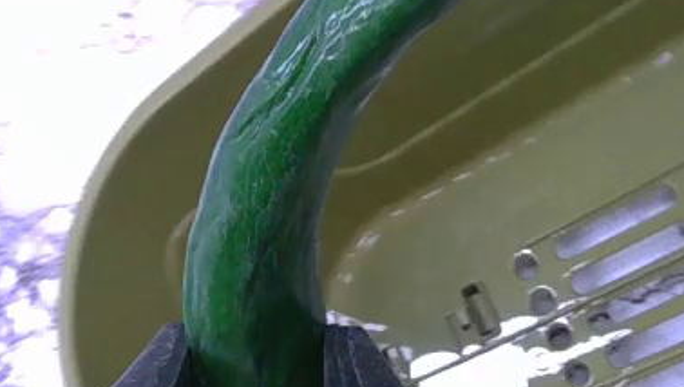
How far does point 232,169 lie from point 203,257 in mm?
16

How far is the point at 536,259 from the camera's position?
1.086ft

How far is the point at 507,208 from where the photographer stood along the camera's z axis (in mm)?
340

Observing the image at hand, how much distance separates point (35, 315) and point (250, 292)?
433 mm

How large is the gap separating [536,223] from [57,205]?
33.3 cm

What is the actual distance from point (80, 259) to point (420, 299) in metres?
0.15

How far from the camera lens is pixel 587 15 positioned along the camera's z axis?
0.30m

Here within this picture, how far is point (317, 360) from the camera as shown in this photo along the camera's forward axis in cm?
13.9

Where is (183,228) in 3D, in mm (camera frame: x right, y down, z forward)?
(-58, 13, 285)

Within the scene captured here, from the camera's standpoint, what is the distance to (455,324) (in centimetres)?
34.0

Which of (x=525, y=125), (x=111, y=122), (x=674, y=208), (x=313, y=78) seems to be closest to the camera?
(x=313, y=78)

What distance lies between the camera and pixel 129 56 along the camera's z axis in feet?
1.68

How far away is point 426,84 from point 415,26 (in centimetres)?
18.2

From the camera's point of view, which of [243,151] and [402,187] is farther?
[402,187]

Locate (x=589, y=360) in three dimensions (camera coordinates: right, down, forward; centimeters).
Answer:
(9.7, 6.7, 31.2)

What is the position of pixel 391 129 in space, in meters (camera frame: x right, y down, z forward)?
(0.019, -0.025, 0.314)

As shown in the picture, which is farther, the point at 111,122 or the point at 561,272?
the point at 111,122

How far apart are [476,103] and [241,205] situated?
20.6 centimetres

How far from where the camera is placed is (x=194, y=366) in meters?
0.13

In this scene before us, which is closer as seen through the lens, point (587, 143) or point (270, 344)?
point (270, 344)

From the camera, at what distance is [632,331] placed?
307 mm

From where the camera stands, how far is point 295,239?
130mm

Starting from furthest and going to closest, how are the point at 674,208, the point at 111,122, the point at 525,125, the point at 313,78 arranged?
the point at 111,122 → the point at 525,125 → the point at 674,208 → the point at 313,78
